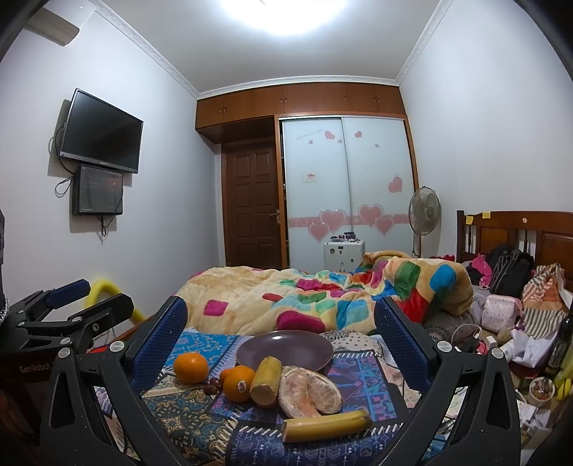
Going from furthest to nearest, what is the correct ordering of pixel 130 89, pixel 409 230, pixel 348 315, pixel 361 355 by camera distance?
pixel 409 230
pixel 130 89
pixel 348 315
pixel 361 355

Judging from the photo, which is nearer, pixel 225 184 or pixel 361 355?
pixel 361 355

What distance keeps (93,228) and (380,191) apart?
8.345 ft

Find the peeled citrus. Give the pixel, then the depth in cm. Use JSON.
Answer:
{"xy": [310, 391], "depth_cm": 27.0}

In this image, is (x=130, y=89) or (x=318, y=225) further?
(x=318, y=225)

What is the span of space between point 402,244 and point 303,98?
1965mm

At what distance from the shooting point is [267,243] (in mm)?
2978

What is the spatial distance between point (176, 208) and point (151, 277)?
0.774 meters

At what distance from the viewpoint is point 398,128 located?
2052 millimetres

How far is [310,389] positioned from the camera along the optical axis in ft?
0.893

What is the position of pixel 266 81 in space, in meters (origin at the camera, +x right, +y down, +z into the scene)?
(-0.160, -1.868, 2.169)

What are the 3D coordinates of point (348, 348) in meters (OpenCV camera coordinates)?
(0.146, 0.234, 0.411)

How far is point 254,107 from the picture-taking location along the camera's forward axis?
2254mm

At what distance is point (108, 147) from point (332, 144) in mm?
2098

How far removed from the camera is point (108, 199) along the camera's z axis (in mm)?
1086

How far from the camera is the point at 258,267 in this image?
9.903ft

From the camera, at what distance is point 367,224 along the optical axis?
2.196 meters

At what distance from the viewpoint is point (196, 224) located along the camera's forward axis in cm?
249.2

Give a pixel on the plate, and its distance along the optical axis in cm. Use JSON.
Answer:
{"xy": [285, 349], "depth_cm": 43.7}
